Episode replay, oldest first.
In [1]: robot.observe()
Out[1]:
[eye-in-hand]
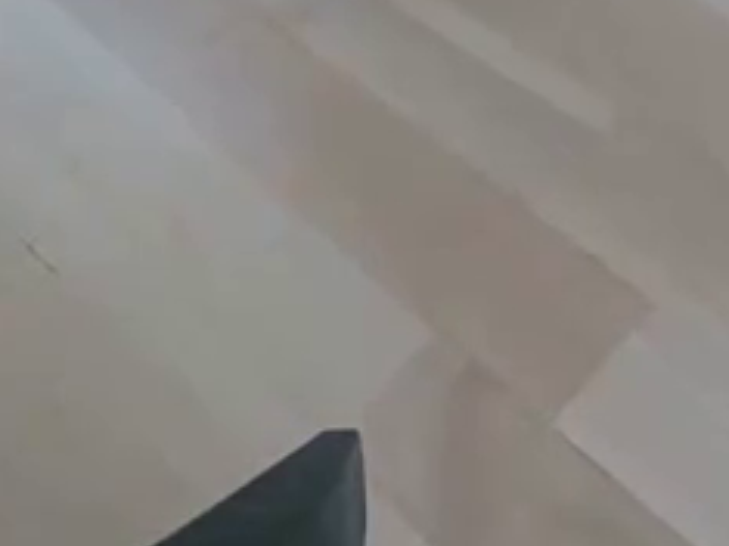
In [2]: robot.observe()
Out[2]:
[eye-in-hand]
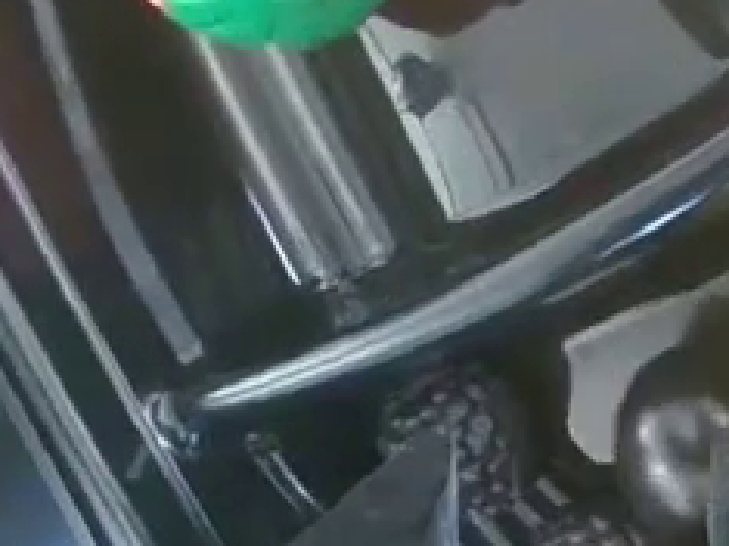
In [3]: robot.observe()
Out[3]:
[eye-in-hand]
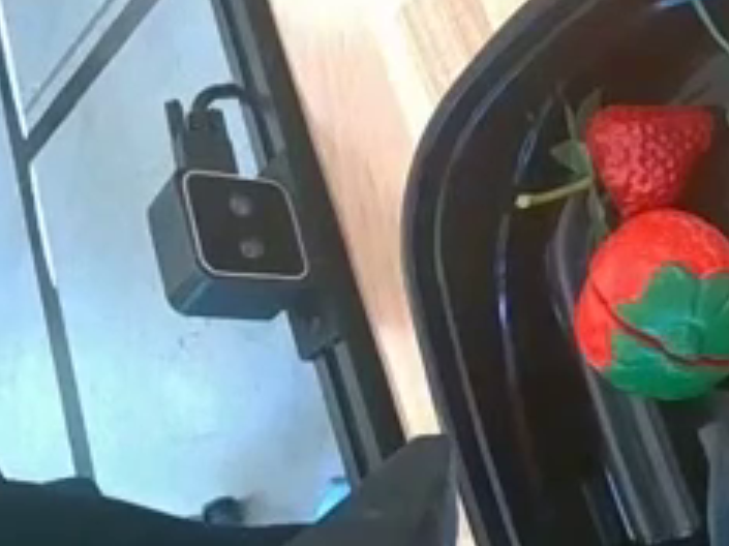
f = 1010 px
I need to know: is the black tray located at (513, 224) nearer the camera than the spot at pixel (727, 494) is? No.
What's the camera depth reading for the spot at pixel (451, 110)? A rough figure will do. Approximately 0.28 m.
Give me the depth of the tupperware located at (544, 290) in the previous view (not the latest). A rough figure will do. Approximately 0.12 m.
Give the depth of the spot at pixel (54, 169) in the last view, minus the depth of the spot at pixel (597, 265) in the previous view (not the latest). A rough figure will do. 2.28 m.
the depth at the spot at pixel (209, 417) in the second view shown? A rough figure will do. Approximately 0.16 m.
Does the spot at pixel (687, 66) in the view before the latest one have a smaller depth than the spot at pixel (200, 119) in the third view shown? Yes.
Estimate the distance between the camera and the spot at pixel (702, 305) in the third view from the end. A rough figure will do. Approximately 0.28 m.
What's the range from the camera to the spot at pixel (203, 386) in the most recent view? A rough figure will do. Approximately 1.90 m.
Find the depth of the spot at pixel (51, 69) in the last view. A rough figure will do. Approximately 2.44 m.
